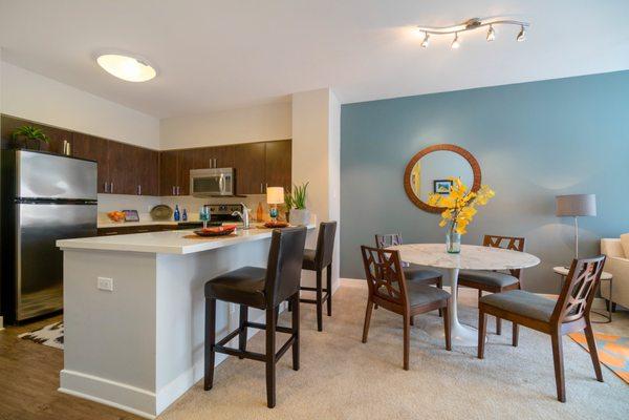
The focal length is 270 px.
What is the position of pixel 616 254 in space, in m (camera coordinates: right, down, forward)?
(3.21, 0.47, 2.86)

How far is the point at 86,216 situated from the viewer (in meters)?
3.06

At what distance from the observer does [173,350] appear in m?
1.56

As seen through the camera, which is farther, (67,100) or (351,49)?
(67,100)

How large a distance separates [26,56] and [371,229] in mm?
4305

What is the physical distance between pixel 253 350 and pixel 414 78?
331 centimetres

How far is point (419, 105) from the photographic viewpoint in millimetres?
3676

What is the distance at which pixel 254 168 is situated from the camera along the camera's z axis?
407cm

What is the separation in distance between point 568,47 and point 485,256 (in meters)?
2.27

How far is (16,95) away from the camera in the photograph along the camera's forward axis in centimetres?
292

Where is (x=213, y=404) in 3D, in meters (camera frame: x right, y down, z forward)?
(-0.57, 1.10, 1.53)

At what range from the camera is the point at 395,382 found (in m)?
1.73

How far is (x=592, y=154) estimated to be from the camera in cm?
314

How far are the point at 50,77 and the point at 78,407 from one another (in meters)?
3.62

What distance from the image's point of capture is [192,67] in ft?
9.64

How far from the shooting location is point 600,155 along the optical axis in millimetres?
3119

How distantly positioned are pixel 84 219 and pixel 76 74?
168cm

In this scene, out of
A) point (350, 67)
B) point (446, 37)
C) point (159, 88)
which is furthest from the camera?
point (159, 88)

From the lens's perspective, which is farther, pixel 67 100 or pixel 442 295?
pixel 67 100

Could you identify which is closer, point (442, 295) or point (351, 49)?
point (442, 295)

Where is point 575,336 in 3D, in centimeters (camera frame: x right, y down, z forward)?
(228, 111, 236)

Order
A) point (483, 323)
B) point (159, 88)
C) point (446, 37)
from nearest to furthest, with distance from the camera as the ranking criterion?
1. point (483, 323)
2. point (446, 37)
3. point (159, 88)

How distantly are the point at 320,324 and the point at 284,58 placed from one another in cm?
263
